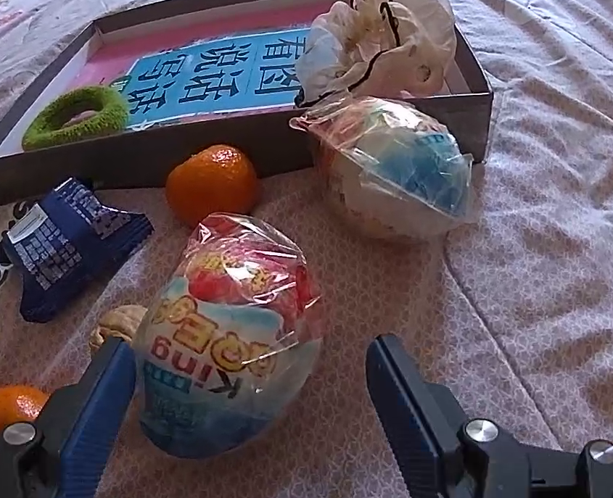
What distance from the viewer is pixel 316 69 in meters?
0.224

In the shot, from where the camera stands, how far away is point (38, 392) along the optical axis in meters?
0.139

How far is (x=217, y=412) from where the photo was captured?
0.110m

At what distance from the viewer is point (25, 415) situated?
0.125 metres

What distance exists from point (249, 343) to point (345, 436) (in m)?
0.050

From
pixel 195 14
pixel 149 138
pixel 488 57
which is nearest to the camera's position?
pixel 149 138

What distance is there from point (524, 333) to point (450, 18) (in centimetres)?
15.5

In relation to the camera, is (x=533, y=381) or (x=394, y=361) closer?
(x=394, y=361)

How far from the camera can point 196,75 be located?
0.288 m

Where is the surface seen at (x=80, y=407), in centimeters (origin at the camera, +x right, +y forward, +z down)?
(-4.7, 8.2, 3.4)

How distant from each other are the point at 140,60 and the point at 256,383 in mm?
320

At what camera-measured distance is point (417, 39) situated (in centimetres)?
18.5

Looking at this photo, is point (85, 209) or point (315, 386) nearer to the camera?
point (315, 386)

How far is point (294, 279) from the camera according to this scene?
0.126 m

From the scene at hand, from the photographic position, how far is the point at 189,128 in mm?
194

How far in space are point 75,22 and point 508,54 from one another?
18.53 inches

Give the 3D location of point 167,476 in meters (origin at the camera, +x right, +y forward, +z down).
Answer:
(-0.045, 0.131, 0.078)

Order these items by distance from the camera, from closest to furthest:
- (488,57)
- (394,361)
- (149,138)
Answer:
(394,361)
(149,138)
(488,57)

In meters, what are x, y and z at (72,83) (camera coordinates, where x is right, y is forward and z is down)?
(-0.199, 0.326, -0.143)

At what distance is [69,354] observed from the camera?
0.160 m

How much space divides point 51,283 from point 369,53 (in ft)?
0.639

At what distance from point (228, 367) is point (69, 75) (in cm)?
33.4
